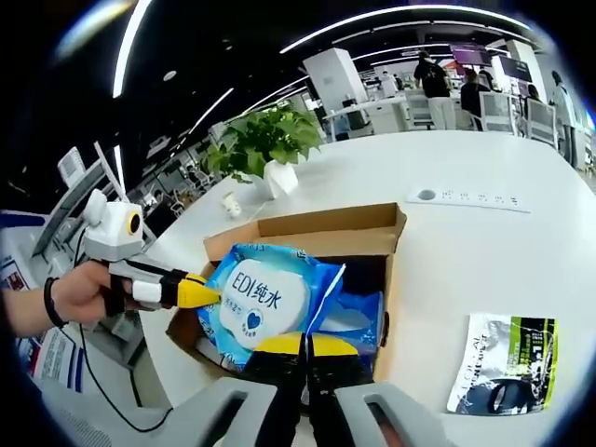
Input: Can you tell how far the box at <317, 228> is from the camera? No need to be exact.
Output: Roughly 15 inches
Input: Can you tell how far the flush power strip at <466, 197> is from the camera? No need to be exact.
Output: Roughly 12 inches
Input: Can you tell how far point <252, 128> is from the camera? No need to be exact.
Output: Roughly 19 inches
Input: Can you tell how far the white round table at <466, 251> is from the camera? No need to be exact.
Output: Roughly 9 inches
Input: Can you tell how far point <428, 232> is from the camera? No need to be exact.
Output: Roughly 11 inches
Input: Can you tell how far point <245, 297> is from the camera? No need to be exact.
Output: Roughly 6 inches
